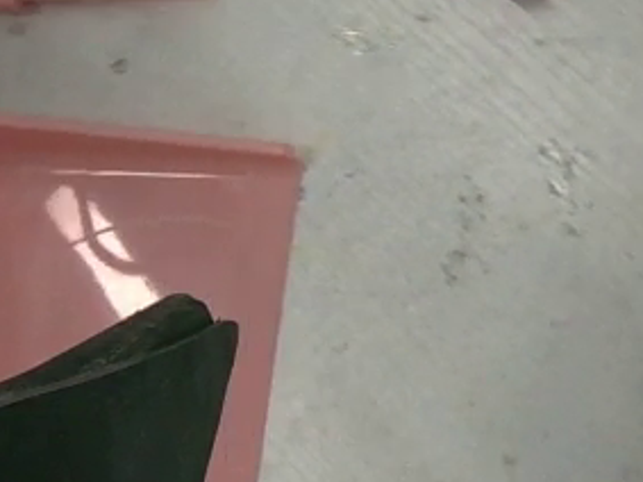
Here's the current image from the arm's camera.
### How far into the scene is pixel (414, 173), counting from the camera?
29.7cm

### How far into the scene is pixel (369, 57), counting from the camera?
30.3cm

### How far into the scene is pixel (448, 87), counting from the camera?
29.6cm

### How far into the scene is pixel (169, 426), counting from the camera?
13.5cm

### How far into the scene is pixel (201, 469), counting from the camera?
14.8cm

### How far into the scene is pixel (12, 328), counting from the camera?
32.3cm

